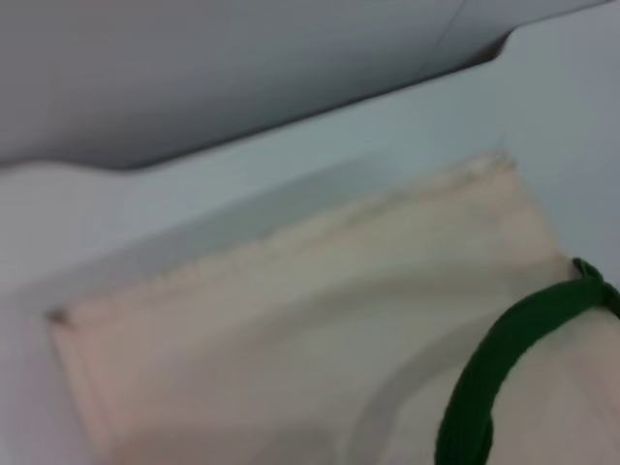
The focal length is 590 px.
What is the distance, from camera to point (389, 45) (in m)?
0.405

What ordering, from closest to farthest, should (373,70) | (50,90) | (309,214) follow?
(50,90) < (309,214) < (373,70)

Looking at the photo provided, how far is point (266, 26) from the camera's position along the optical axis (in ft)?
1.052

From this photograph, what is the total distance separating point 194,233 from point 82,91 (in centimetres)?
9.1

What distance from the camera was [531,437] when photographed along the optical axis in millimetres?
328

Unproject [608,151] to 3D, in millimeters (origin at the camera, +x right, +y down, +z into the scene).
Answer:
(232, -64, 454)

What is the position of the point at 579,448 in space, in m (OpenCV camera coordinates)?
(0.154, 0.119, 0.333)

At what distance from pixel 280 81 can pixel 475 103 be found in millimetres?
153

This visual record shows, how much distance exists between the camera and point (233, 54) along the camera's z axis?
1.069 feet

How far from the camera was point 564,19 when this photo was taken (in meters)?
0.517

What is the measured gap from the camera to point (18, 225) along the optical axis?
11.64 inches

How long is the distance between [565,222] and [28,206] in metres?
0.337

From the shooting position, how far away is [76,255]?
0.301 meters

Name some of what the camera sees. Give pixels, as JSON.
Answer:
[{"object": "green handle", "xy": [504, 359]}, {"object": "cream cloth", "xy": [292, 368]}]

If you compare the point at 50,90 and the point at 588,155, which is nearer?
the point at 50,90

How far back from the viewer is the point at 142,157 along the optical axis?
1.202 feet

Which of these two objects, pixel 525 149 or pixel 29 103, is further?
pixel 525 149

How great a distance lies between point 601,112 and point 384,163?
0.210 meters
